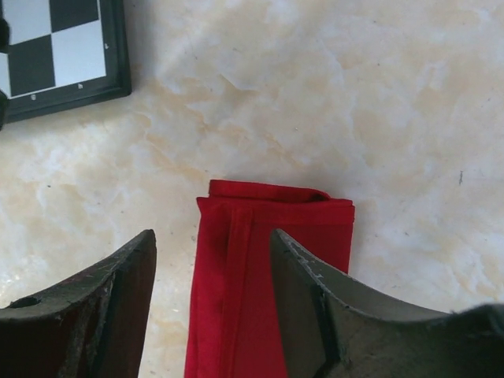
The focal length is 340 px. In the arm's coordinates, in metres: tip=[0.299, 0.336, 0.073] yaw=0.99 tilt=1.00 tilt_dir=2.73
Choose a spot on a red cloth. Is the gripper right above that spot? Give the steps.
Red cloth: pixel (234, 348)
Going straight down, the gripper lands at: (227, 236)
Error right in the image ≈ 0.000 m
Error up in the image ≈ -0.062 m
Image right, in the arm's axes = (cos(yaw), sin(yaw)) = (cos(0.99), sin(0.99)) = (0.549, 0.836)
Image up, in the arm's axes = (-sin(yaw), cos(yaw)) = (-0.836, 0.549)
Move = error right × image right + error up × image up = 0.000 × (0.549, 0.836) + (-0.062) × (-0.836, 0.549) = (0.052, -0.034) m
New position = tip + move = (0.299, 0.336) + (0.052, -0.034) = (0.351, 0.302) m
Length of the move = √(0.052² + (-0.034)²) = 0.062 m
Lined up (within 0.02 m)? 0.062 ≥ 0.02, so no
